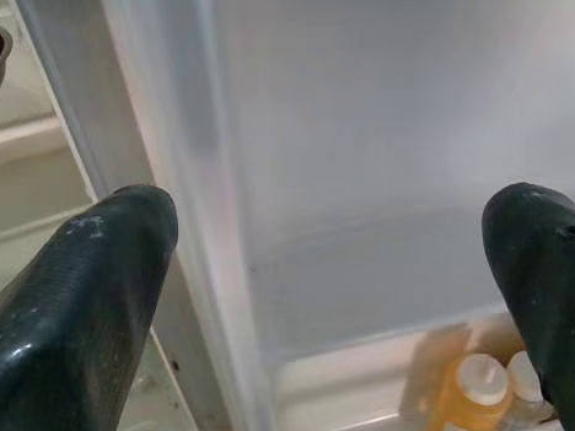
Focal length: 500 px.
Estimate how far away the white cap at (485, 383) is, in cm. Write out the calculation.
Physical size ≈ 4.5 cm
Opposite edges: (462, 360), (502, 400)
Size in the image = sqrt((502 - 462)^2 + (400 - 360)^2) = 57 px
Distance from the camera = focal length * physical size / size in the image = 500 * 4.5 / 57 = 39.5 cm
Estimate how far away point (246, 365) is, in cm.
24.0
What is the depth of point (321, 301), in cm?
24.6
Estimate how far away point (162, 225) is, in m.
0.094
